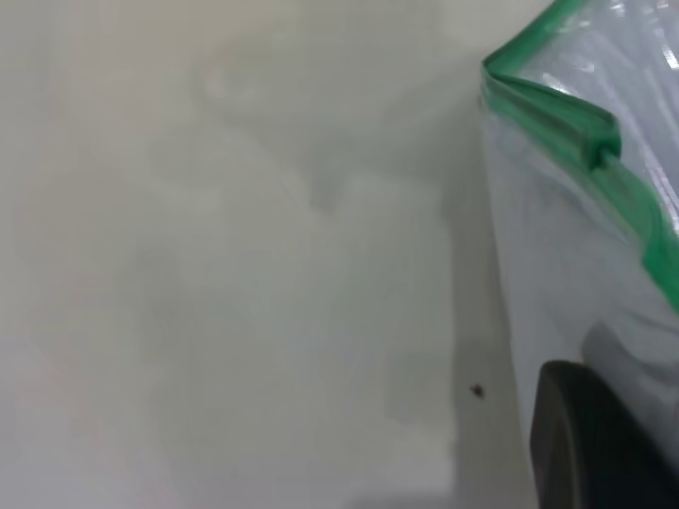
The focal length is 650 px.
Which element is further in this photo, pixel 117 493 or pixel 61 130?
pixel 61 130

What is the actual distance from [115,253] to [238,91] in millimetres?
105

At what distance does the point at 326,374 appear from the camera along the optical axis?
27.9 cm

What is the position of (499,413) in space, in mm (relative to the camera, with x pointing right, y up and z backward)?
(62, -61, -264)

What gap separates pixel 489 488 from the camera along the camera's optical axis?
0.25 m

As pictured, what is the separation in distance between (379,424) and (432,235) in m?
0.09

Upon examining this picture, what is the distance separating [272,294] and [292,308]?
0.01 metres

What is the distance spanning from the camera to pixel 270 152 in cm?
32.5

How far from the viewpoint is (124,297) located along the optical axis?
305mm

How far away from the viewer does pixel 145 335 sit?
297 millimetres

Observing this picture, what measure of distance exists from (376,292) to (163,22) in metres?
0.20

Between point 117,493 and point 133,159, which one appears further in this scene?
point 133,159

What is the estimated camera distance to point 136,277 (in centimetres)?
30.8

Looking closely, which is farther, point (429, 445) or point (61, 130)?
point (61, 130)

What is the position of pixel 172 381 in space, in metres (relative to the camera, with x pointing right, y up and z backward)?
(-0.077, -0.052, -0.287)

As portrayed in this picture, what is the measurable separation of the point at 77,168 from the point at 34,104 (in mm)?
51

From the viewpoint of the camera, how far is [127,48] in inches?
14.13

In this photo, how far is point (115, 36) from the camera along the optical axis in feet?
1.19

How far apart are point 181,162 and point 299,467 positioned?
0.16m

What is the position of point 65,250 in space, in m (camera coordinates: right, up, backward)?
(-0.136, 0.006, -0.317)

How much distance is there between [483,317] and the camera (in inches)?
10.99
